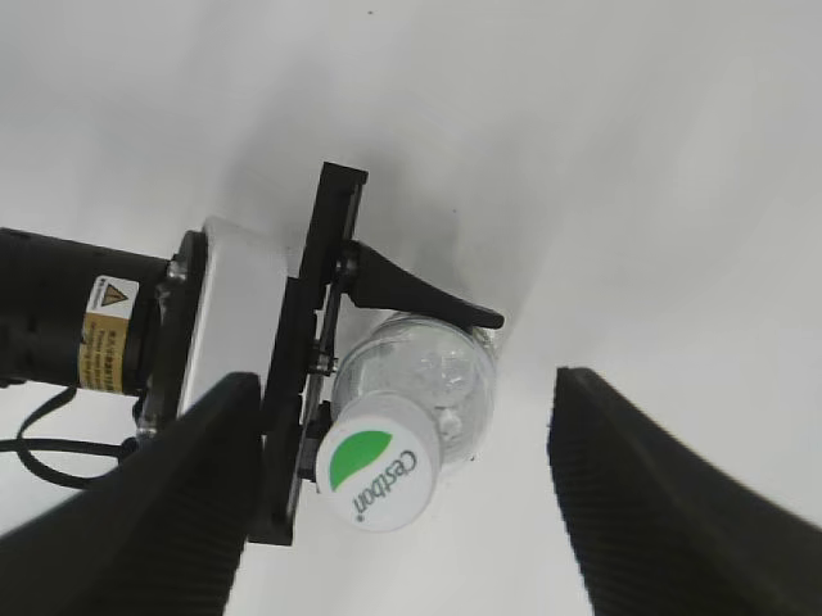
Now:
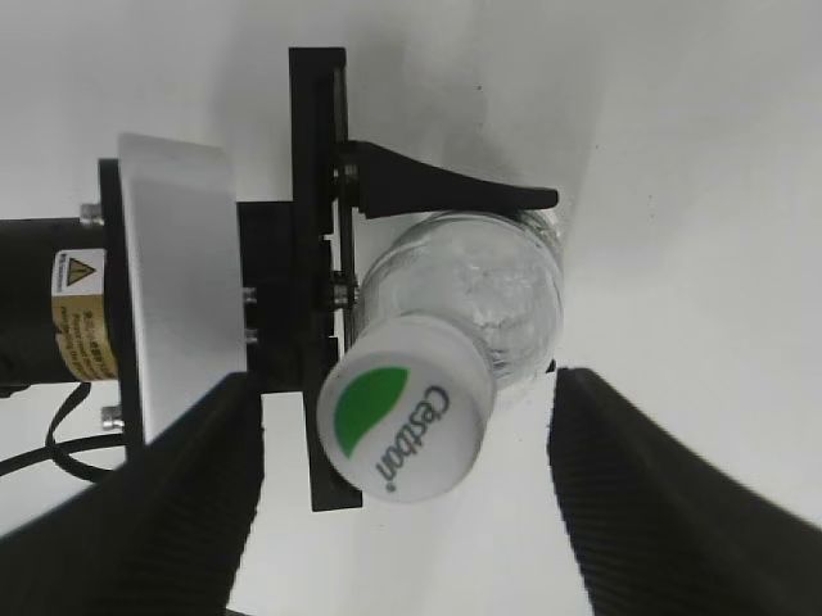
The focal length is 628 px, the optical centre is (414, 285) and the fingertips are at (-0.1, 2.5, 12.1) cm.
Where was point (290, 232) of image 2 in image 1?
[294, 304]
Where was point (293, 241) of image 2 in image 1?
[295, 312]
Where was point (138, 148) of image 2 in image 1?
[225, 231]
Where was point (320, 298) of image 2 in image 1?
[307, 362]
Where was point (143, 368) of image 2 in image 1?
[188, 392]
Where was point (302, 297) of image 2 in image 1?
[296, 358]
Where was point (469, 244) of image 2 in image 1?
[432, 346]
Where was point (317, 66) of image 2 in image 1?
[344, 181]
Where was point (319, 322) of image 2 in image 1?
[299, 381]
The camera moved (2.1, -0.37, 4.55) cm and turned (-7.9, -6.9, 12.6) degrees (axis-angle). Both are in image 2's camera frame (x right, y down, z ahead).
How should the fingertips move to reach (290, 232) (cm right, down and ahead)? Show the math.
Match in image 1: (294, 304)
Lens distortion: small
Without the rotation = (294, 304) rotated by (7.9, 6.9, -12.6) degrees = (368, 235)
Shift in x = 368 - 290 = 78 px
Pixels from centre = 368 - 414 = -46 px
Depth = (focal length · move right - pixels from centre · move ahead) / shift = (628 · 2.1 - (-46) · 4.55) / 78 = (1318.8 - (-209.3)) / 78 = 1528.1 / 78 = 19.6 cm
Right of the camera = (x - centre x) · depth / focal length = (290 - 414) · 19.6 / 628 = -3.9 cm
Down from the camera = (y - centre y) · depth / focal length = (232 - 285) · 19.6 / 628 = -1.7 cm
Offset = (right, down, depth) - fingertips = (-3.9, -1.7, 19.6) - (-0.1, 2.5, 12.1) = (-3.8, -4.2, 7.5) cm
If I closed now, would that point be between the fingertips? no
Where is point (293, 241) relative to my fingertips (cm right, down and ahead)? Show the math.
Match in image 1: (295, 312)
Lens distortion: small
Without the rotation = (295, 312) rotated by (7.9, 6.9, -12.6) degrees = (371, 243)
Shift in x = 371 - 293 = 78 px
Pixels from centre = 371 - 414 = -43 px
Depth = (focal length · move right - pixels from centre · move ahead) / shift = (628 · 2.1 - (-43) · 4.55) / 78 = (1318.8 - (-195.65)) / 78 = 1514.45 / 78 = 19.4 cm
Right of the camera = (x - centre x) · depth / focal length = (293 - 414) · 19.4 / 628 = -3.7 cm
Down from the camera = (y - centre y) · depth / focal length = (241 - 285) · 19.4 / 628 = -1.4 cm
Offset = (right, down, depth) - fingertips = (-3.7, -1.4, 19.4) - (-0.1, 2.5, 12.1) = (-3.6, -3.9, 7.3) cm
If I closed now, would that point be between the fingertips? no
